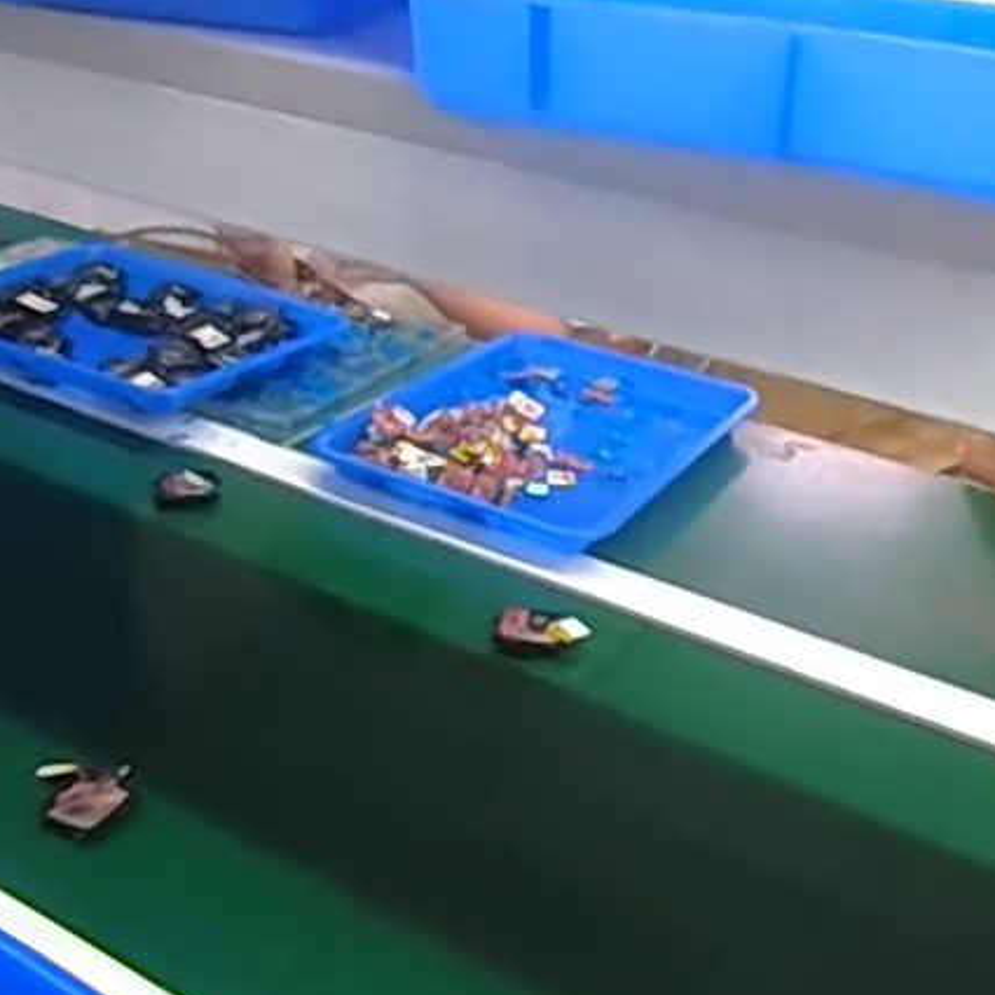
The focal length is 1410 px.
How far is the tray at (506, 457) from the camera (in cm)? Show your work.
Edges: (311, 452), (752, 401)
Actual span ≈ 36.1 cm
Span in the image = √((752 - 311)² + (452 - 401)²) = 444 px
Depth = focal length × actual span / span in the image = 1410 × 36.1 / 444 = 114.6 cm
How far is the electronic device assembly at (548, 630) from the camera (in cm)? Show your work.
Edges: (492, 626), (587, 640)
Actual span ≈ 6.2 cm
Span in the image = √((587 - 492)² + (640 - 626)²) = 96 px
Depth = focal length × actual span / span in the image = 1410 × 6.2 / 96 = 91.1 cm
